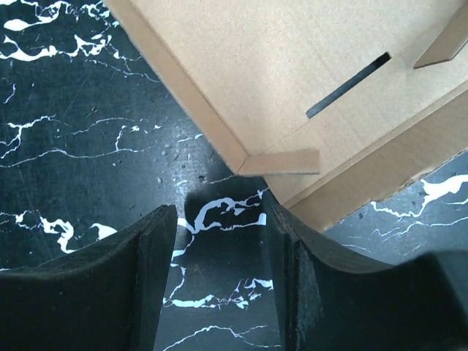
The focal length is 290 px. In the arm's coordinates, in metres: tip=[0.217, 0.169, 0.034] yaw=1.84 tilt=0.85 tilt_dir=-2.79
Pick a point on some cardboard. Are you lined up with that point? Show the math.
Cardboard: at (246, 67)
Where the gripper would land if lowered vertically: (223, 205)
Offset right in the picture ≈ 0.014 m
Offset up in the picture ≈ 0.077 m
Picture right, in the arm's axes = (cos(yaw), sin(yaw)) = (cos(1.84), sin(1.84)) = (-0.266, 0.964)
Picture up, in the arm's axes = (-sin(yaw), cos(yaw)) = (-0.964, -0.266)
Move = offset right · picture right + offset up · picture up = 0.014 · (-0.266, 0.964) + 0.077 · (-0.964, -0.266) = (-0.078, -0.007) m
Goal = tip + move = (0.217, 0.169) + (-0.078, -0.007) = (0.139, 0.162) m
Distance to move = √((-0.078)² + (-0.007)²) = 0.078 m
Lined up (within 0.02 m)? 0.078 ≥ 0.02, so no
